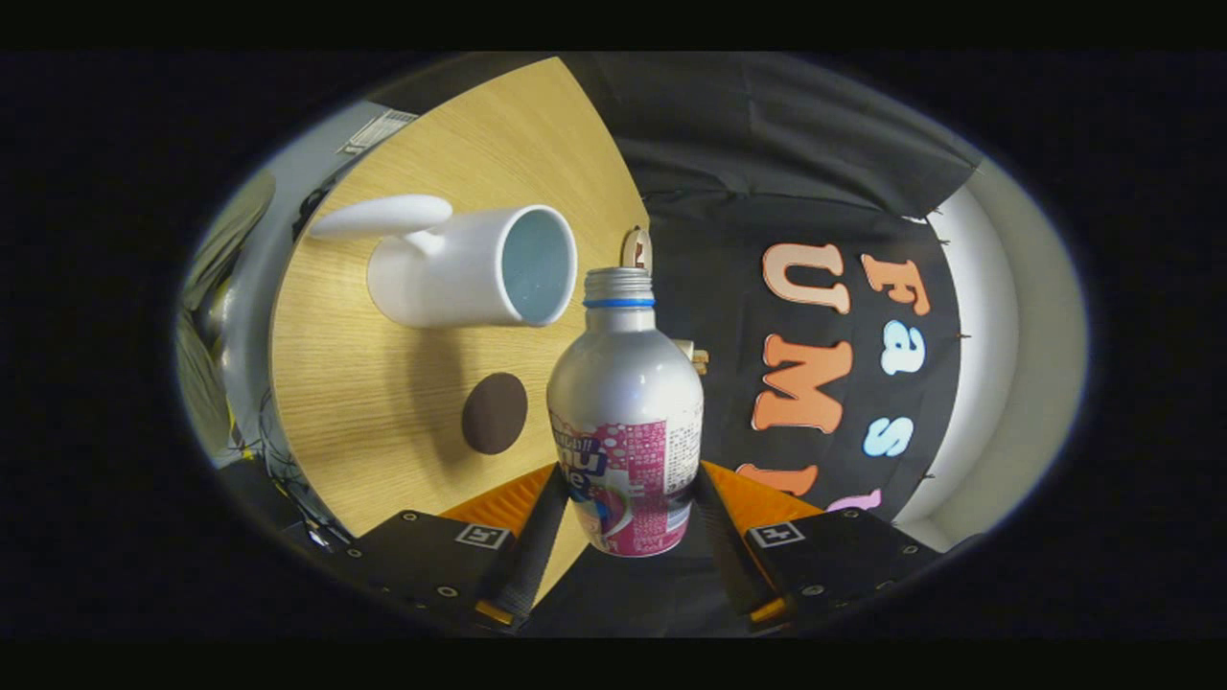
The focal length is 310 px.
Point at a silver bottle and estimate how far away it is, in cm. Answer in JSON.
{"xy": [625, 402], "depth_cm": 10.7}
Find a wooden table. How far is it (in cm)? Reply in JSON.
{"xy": [383, 402], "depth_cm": 14.3}
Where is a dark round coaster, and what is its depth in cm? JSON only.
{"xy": [494, 412], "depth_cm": 26.8}
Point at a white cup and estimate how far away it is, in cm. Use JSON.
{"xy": [474, 264], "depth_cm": 12.3}
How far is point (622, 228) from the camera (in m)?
0.625
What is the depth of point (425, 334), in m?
0.178
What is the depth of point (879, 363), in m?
0.737
